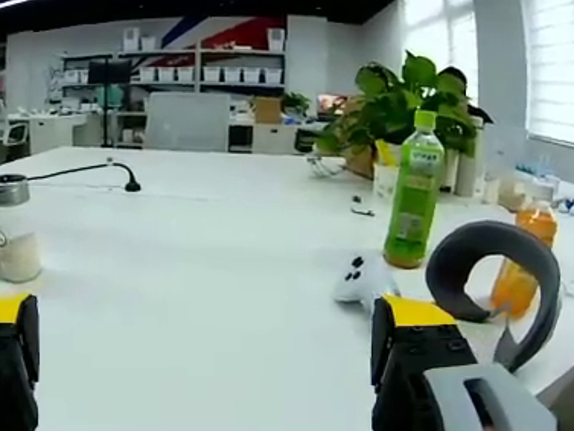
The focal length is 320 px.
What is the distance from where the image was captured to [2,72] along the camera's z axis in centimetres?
355.3

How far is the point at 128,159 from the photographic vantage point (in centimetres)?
100.3

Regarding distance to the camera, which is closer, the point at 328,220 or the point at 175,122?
the point at 328,220

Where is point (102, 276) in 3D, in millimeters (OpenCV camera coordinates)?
(-216, 83, 340)

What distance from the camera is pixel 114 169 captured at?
0.840m

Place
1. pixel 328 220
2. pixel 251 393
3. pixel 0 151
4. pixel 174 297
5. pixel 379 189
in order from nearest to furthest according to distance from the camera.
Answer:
pixel 251 393 < pixel 174 297 < pixel 328 220 < pixel 379 189 < pixel 0 151

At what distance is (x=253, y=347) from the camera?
0.279 metres

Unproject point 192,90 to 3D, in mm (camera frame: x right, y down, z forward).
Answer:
(-1525, -2061, 4849)

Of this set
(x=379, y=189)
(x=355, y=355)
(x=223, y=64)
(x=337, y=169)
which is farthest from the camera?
(x=223, y=64)

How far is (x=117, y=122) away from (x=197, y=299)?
522.2 centimetres

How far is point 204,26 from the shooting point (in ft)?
15.191

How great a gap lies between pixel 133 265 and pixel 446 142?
0.770 metres

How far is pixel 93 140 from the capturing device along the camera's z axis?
3.689 meters

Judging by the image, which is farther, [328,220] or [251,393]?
[328,220]

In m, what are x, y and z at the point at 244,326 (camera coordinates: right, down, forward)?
(-0.037, 0.112, 0.307)

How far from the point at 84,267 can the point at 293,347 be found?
274mm

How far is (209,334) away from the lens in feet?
0.944

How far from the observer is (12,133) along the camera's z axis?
267.2 cm

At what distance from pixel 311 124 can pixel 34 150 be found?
10.444 ft

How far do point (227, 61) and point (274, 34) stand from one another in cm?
94.9

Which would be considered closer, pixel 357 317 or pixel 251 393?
pixel 251 393

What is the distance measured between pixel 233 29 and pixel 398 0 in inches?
110.37

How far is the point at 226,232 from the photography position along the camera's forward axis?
527 mm
